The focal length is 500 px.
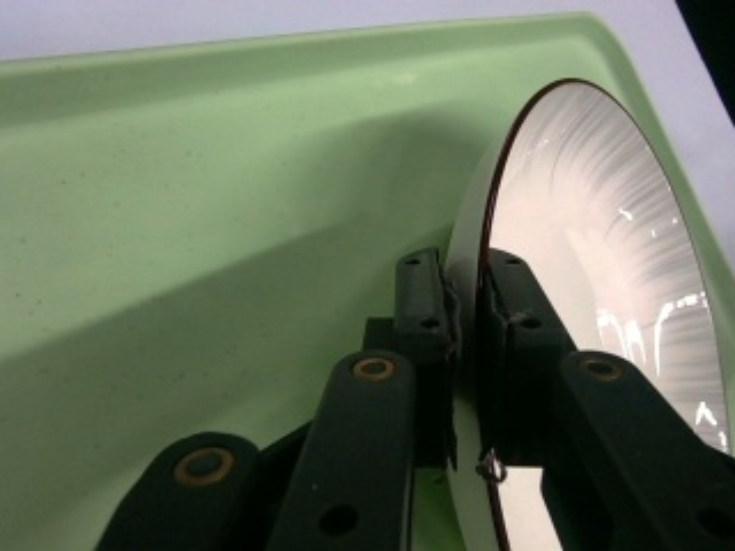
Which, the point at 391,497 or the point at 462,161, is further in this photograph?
the point at 462,161

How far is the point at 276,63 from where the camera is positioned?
0.464 ft

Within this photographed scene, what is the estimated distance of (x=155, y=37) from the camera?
133 mm

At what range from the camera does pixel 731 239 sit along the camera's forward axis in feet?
1.11

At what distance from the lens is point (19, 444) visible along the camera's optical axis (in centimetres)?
9.4

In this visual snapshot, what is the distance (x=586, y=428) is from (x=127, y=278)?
9.5 centimetres

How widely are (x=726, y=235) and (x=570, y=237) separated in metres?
0.23

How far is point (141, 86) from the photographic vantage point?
0.391 feet

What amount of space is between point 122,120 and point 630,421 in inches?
4.70

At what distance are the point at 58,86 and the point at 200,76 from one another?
1.26 inches

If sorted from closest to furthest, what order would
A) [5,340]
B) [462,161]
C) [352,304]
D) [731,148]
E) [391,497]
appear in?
1. [391,497]
2. [5,340]
3. [352,304]
4. [462,161]
5. [731,148]

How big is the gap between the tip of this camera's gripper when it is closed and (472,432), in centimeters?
3.3

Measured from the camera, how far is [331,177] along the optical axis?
0.15m

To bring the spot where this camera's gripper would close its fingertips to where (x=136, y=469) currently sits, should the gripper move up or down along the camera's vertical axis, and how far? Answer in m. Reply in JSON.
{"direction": "down", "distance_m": 0.031}

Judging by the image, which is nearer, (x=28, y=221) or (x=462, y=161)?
(x=28, y=221)

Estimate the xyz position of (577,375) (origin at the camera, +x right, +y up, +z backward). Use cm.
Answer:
(3.0, -1.4, -6.8)

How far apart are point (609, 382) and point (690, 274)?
17.1cm

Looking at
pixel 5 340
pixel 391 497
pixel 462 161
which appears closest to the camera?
pixel 391 497

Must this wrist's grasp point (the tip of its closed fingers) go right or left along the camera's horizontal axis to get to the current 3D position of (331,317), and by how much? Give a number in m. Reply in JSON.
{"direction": "left", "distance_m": 0.029}

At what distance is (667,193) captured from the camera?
192mm

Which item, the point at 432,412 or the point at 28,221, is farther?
the point at 28,221

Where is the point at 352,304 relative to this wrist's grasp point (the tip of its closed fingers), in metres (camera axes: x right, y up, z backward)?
(-0.024, -0.001, -0.029)

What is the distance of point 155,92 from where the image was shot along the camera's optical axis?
12.2 cm

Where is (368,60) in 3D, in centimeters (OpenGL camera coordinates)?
(0.1, 7.2, -16.7)

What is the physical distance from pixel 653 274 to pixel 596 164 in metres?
0.06

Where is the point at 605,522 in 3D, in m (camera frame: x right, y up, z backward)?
(0.029, -0.030, -0.059)

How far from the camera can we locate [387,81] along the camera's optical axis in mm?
173
